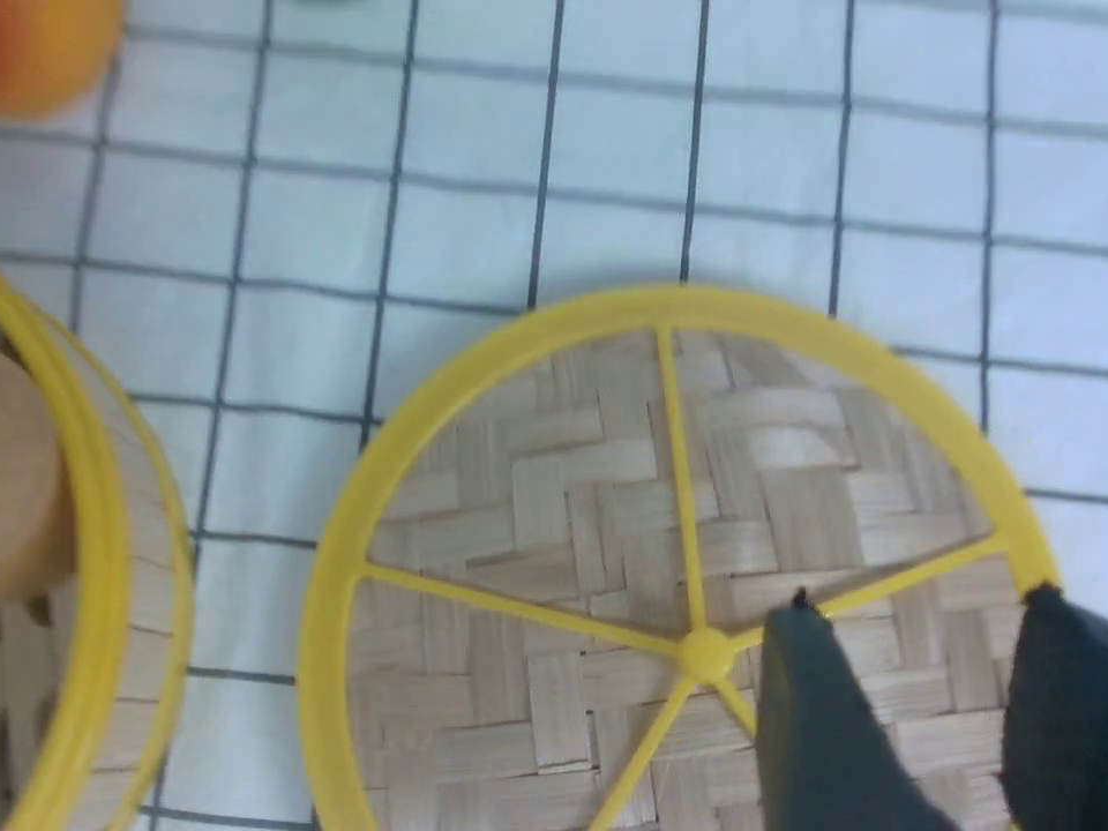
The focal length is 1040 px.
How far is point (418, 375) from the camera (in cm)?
34.7
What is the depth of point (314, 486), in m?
0.340
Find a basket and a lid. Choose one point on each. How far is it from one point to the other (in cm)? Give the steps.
Basket: at (88, 486), depth: about 27.1 cm
Lid: at (561, 486), depth: about 30.8 cm
Gap in the image plane: about 12.4 cm
Depth gap = 30.8 - 27.1 = 3.7 cm
Distance = sqrt(gap in the image plane^2 + depth gap^2) = sqrt(12.4^2 + 3.7^2) = 12.9 cm
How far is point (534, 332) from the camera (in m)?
0.328
